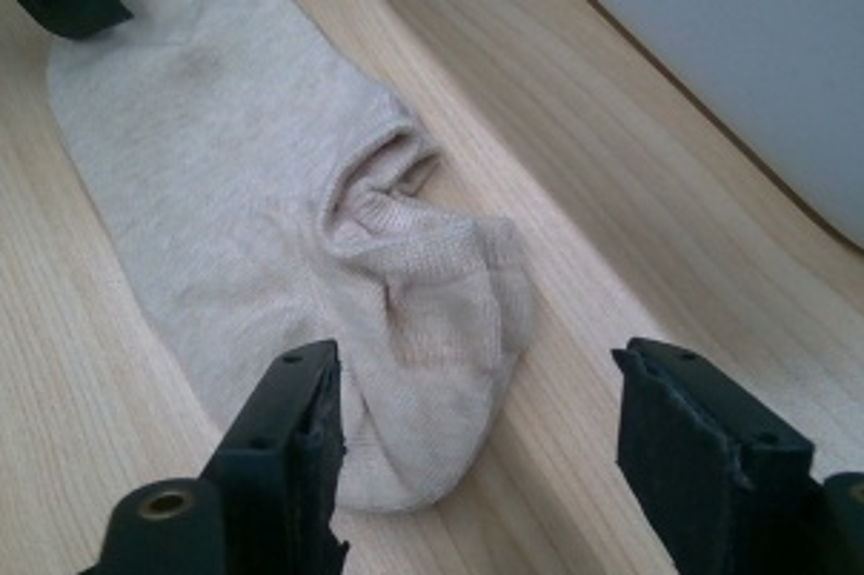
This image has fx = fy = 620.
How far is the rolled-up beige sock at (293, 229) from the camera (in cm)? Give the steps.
Real span ≈ 9.0 cm
Endpoints: (166, 343), (416, 120)
Span in pixels = √((416 - 166)² + (343 - 120)²) = 335 px
Distance from the camera = focal length · real span / span in pixels = 620 · 9.0 / 335 = 16.7 cm
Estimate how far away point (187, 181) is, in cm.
17.7
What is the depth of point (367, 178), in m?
0.168
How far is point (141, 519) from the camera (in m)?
0.063
